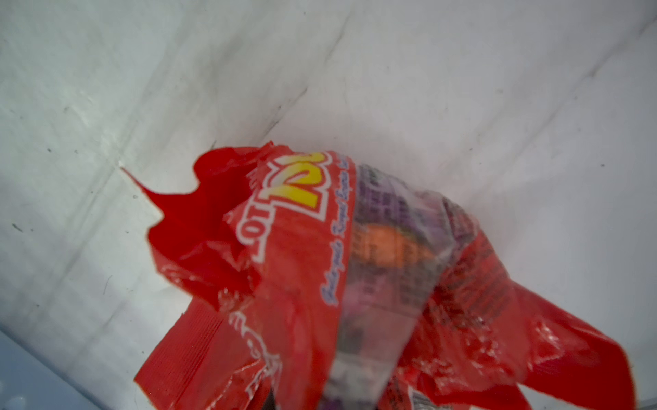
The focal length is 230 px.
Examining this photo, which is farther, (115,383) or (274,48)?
(115,383)

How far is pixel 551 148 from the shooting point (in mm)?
105

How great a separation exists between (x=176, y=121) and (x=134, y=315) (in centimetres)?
11.2

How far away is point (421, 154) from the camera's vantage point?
10.6 centimetres

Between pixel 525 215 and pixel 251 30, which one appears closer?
pixel 251 30

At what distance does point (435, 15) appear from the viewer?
0.088 m

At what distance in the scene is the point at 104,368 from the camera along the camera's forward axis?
15.0cm

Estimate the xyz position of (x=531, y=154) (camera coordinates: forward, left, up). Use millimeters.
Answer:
(106, -99, 22)

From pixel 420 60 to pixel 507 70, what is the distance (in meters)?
0.037

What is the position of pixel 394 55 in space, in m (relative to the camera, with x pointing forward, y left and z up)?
(0.093, -0.030, 0.056)

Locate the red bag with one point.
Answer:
(320,265)

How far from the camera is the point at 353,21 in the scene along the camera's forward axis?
8.9cm

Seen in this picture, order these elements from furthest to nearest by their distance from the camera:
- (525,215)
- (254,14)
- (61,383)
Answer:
(61,383), (525,215), (254,14)

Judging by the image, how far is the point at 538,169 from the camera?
4.28 inches

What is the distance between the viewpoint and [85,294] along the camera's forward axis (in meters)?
0.130

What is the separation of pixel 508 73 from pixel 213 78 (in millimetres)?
122

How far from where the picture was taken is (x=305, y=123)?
3.97 inches

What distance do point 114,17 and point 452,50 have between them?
132 millimetres
